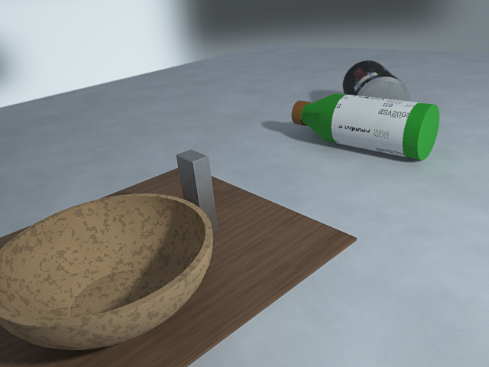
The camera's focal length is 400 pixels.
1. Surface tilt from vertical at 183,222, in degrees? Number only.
21
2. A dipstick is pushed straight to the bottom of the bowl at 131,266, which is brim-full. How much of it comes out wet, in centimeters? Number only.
4.1
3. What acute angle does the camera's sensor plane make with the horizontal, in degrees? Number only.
64
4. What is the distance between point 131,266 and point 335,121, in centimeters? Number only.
27.4
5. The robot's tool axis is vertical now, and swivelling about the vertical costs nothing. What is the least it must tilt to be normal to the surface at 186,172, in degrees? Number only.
90
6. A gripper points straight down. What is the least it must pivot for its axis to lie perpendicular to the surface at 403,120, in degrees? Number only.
53
